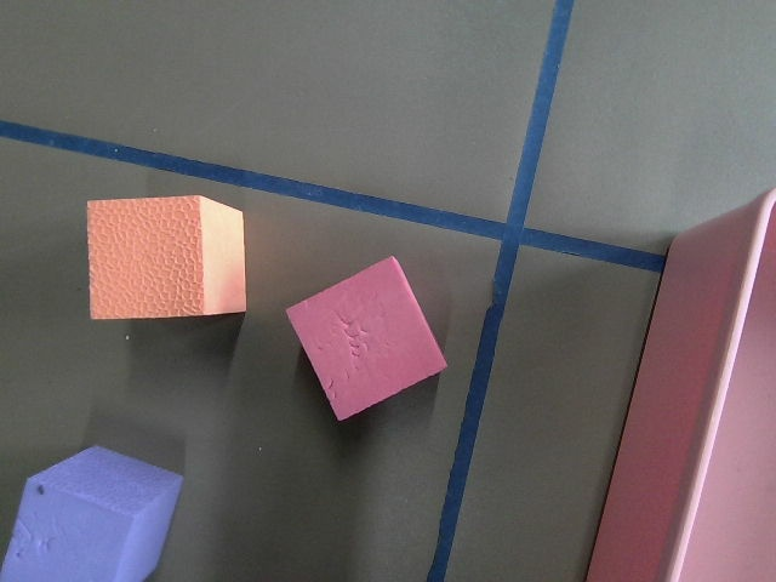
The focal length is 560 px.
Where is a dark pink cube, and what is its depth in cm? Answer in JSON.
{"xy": [366, 338], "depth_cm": 27.4}
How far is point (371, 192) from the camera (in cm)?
33.0
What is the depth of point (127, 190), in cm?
34.2
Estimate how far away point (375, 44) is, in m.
0.329
